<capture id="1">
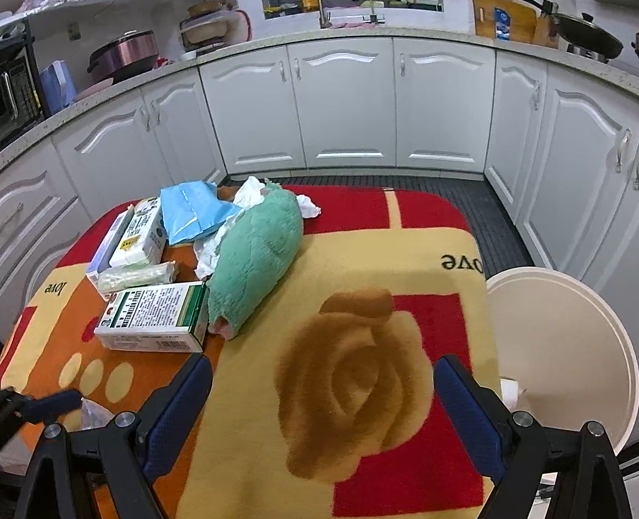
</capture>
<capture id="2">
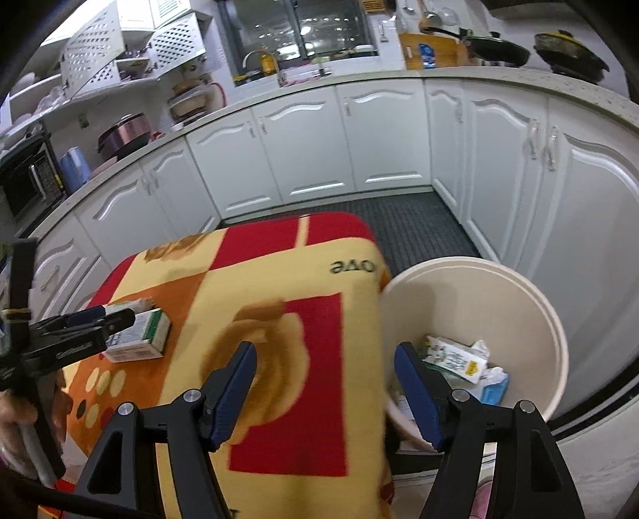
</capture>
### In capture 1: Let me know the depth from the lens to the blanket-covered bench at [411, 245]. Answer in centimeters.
25.9

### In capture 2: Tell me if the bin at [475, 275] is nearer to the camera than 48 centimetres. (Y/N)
Y

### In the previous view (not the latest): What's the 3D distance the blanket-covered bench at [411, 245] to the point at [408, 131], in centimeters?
119.6

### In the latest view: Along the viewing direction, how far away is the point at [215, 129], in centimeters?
110.4

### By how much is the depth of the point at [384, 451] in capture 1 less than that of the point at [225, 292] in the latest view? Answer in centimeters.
13.3

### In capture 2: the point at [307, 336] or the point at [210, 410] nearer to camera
point at [210, 410]

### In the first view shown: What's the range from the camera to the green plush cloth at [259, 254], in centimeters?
21.3

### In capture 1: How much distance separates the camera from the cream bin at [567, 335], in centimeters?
29.7

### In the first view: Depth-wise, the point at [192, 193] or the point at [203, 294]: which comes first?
point at [203, 294]

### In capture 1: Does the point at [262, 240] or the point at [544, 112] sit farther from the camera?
point at [544, 112]

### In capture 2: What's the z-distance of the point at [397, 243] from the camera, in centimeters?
107.1

